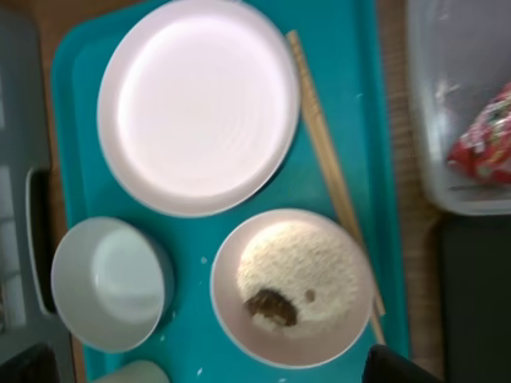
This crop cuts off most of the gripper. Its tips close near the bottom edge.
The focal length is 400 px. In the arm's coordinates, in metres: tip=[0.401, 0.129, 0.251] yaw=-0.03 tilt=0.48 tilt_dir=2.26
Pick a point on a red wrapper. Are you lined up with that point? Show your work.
Red wrapper: pixel (490, 151)
Going straight down, the gripper lands at: (307, 242)
Error right in the picture ≈ 0.122 m
Error up in the picture ≈ 0.070 m
Picture right, in the arm's axes = (cos(yaw), sin(yaw)) = (cos(-0.03), sin(-0.03)) = (1.000, -0.030)
Picture up, in the arm's axes = (-sin(yaw), cos(yaw)) = (0.030, 1.000)
Move = error right × picture right + error up × picture up = 0.122 × (1.000, -0.030) + 0.070 × (0.030, 1.000) = (0.124, 0.066) m
Goal = tip + move = (0.401, 0.129) + (0.124, 0.066) = (0.525, 0.195) m
Length of the move = √(0.124² + 0.066²) = 0.140 m
Lined up (within 0.02 m)? 0.140 ≥ 0.02, so no
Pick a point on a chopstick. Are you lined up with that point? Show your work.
Chopstick: pixel (314, 117)
Going straight down, the gripper lands at: (307, 242)
Error right in the picture ≈ 0.003 m
Error up in the picture ≈ 0.101 m
Picture right, in the arm's axes = (cos(yaw), sin(yaw)) = (cos(-0.03), sin(-0.03)) = (1.000, -0.030)
Picture up, in the arm's axes = (-sin(yaw), cos(yaw)) = (0.030, 1.000)
Move = error right × picture right + error up × picture up = 0.003 × (1.000, -0.030) + 0.101 × (0.030, 1.000) = (0.006, 0.101) m
Goal = tip + move = (0.401, 0.129) + (0.006, 0.101) = (0.407, 0.230) m
Length of the move = √(0.006² + 0.101²) = 0.101 m
Lined up (within 0.02 m)? 0.101 ≥ 0.02, so no
